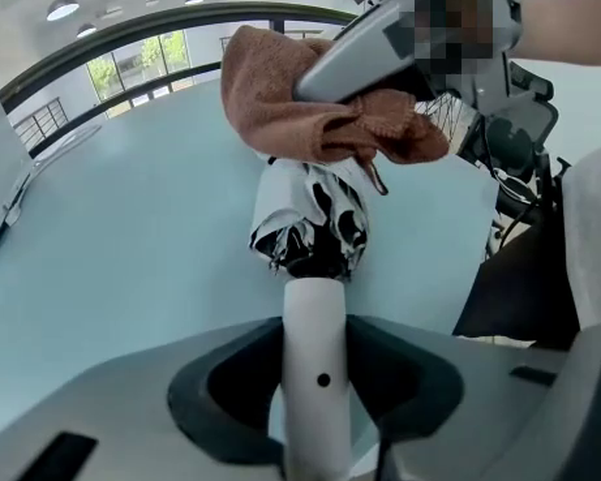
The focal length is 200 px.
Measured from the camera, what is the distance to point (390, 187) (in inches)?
7.42

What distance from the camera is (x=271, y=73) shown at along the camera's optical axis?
0.09 m

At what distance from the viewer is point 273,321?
98 millimetres

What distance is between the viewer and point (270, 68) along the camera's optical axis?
0.276 ft

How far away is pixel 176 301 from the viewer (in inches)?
4.72

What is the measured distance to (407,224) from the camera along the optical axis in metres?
0.16

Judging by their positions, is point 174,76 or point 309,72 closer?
point 309,72

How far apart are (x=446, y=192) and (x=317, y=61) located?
0.19 m

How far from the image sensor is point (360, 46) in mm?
65

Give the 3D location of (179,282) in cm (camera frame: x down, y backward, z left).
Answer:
(3.1, -12.8, 8.5)

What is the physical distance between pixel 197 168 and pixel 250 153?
0.07 metres

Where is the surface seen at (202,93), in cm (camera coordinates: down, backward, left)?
(-37.4, -40.2, 26.2)

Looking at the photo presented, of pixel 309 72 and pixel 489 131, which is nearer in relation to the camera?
pixel 309 72

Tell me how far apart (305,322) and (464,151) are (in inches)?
47.16

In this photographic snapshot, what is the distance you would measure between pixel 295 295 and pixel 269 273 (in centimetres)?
4.1

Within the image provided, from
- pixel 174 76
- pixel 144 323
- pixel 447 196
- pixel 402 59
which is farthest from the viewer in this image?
pixel 174 76

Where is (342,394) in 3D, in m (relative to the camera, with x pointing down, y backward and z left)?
(0.072, -0.079, -0.018)

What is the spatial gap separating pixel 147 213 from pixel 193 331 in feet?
0.41

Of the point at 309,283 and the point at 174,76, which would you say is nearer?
the point at 309,283

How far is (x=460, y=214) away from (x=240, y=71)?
0.752 ft

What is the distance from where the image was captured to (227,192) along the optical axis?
0.586 feet

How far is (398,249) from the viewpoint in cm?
14.5

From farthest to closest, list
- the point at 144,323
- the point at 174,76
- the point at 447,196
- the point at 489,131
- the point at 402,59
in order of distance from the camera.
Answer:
the point at 489,131, the point at 174,76, the point at 447,196, the point at 144,323, the point at 402,59
